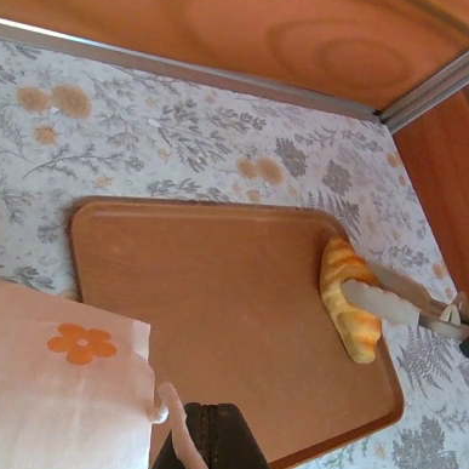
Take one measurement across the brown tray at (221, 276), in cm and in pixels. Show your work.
Physical size ≈ 27.7 cm
Edges: (190, 202), (287, 467)
Size in pixels = √((287 - 190)² + (467 - 202)²) = 282 px
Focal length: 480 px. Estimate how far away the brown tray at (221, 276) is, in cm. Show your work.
Distance from the camera = focal length × physical size / size in pixels = 480 × 27.7 / 282 = 47.1 cm
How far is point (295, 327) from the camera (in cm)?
52.0
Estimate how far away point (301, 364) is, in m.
0.504
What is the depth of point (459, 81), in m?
0.787
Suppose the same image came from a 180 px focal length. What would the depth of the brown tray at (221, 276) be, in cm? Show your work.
Distance from the camera = focal length × physical size / size in pixels = 180 × 27.7 / 282 = 17.7 cm
